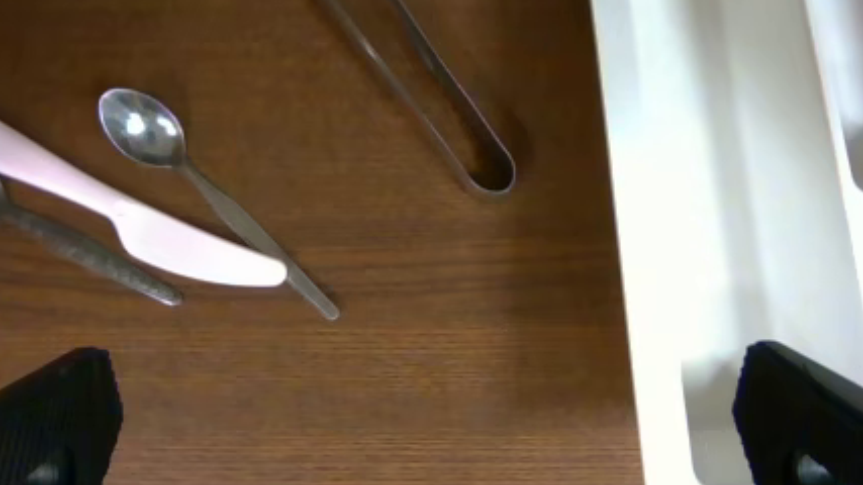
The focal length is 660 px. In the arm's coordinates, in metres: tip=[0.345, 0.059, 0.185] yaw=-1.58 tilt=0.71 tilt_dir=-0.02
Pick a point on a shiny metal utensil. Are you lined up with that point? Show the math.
Shiny metal utensil: at (492, 180)
Where the gripper would land if lowered straight down: (424, 339)
Offset right in the picture ≈ 0.030 m
Offset up in the picture ≈ 0.070 m
Picture right, in the arm's axes = (cos(yaw), sin(yaw)) = (cos(-1.58), sin(-1.58)) = (-0.009, -1.000)
Picture up, in the arm's axes = (-sin(yaw), cos(yaw)) = (1.000, -0.009)
Move = offset right × picture right + offset up × picture up = 0.030 × (-0.009, -1.000) + 0.070 × (1.000, -0.009) = (0.070, -0.031) m
New position = tip + move = (0.345, 0.059) + (0.070, -0.031) = (0.415, 0.028) m
Length of the move = √(0.070² + (-0.031)²) = 0.077 m
Lined up (within 0.02 m)? 0.077 ≥ 0.02, so no
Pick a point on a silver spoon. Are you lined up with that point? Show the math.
Silver spoon: at (140, 126)
Where the gripper would land if lowered straight down: (424, 339)
Offset right in the picture ≈ -0.124 m
Offset up in the picture ≈ 0.087 m
Picture right, in the arm's axes = (cos(yaw), sin(yaw)) = (cos(-1.58), sin(-1.58)) = (-0.009, -1.000)
Picture up, in the arm's axes = (-sin(yaw), cos(yaw)) = (1.000, -0.009)
Move = offset right × picture right + offset up × picture up = -0.124 × (-0.009, -1.000) + 0.087 × (1.000, -0.009) = (0.088, 0.123) m
New position = tip + move = (0.345, 0.059) + (0.088, 0.123) = (0.433, 0.182) m
Length of the move = √(0.088² + 0.123²) = 0.151 m
Lined up (within 0.02 m)? 0.151 ≥ 0.02, so no
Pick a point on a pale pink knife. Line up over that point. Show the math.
Pale pink knife: at (162, 241)
Where the gripper would land if lowered straight down: (424, 339)
Offset right in the picture ≈ -0.115 m
Offset up in the picture ≈ 0.040 m
Picture right, in the arm's axes = (cos(yaw), sin(yaw)) = (cos(-1.58), sin(-1.58)) = (-0.009, -1.000)
Picture up, in the arm's axes = (-sin(yaw), cos(yaw)) = (1.000, -0.009)
Move = offset right × picture right + offset up × picture up = -0.115 × (-0.009, -1.000) + 0.040 × (1.000, -0.009) = (0.041, 0.115) m
New position = tip + move = (0.345, 0.059) + (0.041, 0.115) = (0.386, 0.174) m
Length of the move = √(0.041² + 0.115²) = 0.122 m
Lined up before moving (within 0.02 m)? 0.122 ≥ 0.02, so no
